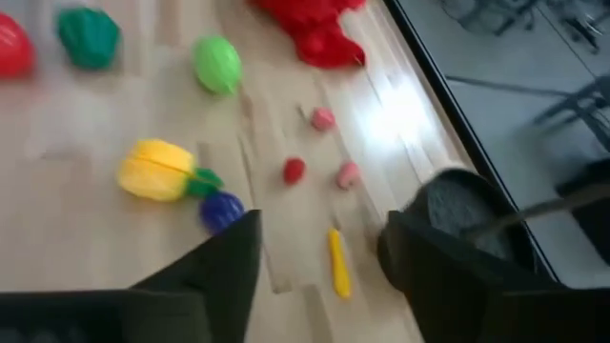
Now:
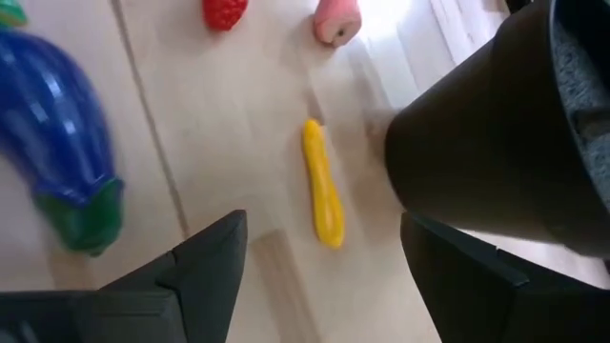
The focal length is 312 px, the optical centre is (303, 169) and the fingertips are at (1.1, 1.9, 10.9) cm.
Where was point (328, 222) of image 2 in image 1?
[340, 283]
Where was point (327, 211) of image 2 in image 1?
[340, 276]
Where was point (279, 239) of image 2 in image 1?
[314, 289]
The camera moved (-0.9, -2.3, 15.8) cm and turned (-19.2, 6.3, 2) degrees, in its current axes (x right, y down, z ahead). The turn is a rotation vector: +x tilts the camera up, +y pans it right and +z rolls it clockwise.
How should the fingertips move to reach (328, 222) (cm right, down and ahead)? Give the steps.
Same point in image 1: (340, 283)
Lens distortion: small
Corrected for the turn = (340, 283) rotated by (19.2, -6.3, -2) degrees = (306, 173)
Disparity in y = 173 - 222 = -49 px
Pixels from centre = 173 - 169 = 4 px
Depth = (focal length * move down - pixels from centre * move ahead) / disparity = (312 * (-2.3) - 4 * 15.8) / (-49) = (-717.6 - 63.2) / (-49) = -780.8 / (-49) = 15.9 cm
Right of the camera = (x - centre x) * depth / focal length = (328 - 303) * 15.9 / 312 = 1.3 cm
Down from the camera = (y - centre y) * depth / focal length = (222 - 169) * 15.9 / 312 = 2.7 cm
From the fingertips = (right, down, depth) - fingertips = (1.3, 2.7, 15.9) - (1.1, 1.9, 10.9) = (0.2, 0.8, 5.0) cm
Between the fingers? no
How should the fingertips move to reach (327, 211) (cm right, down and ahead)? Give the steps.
Same point in image 1: (340, 276)
Lens distortion: small
Corrected for the turn = (340, 276) rotated by (19.2, -6.3, -2) degrees = (306, 166)
Disparity in y = 166 - 211 = -45 px
Pixels from centre = 166 - 169 = -3 px
Depth = (focal length * move down - pixels from centre * move ahead) / disparity = (312 * (-2.3) - (-3) * 15.8) / (-45) = (-717.6 - (-47.4)) / (-45) = -670.2 / (-45) = 14.9 cm
Right of the camera = (x - centre x) * depth / focal length = (327 - 303) * 14.9 / 312 = 1.1 cm
Down from the camera = (y - centre y) * depth / focal length = (211 - 169) * 14.9 / 312 = 2.0 cm
From the fingertips = (right, down, depth) - fingertips = (1.1, 2.0, 14.9) - (1.1, 1.9, 10.9) = (0.0, 0.1, 4.0) cm
Between the fingers? no
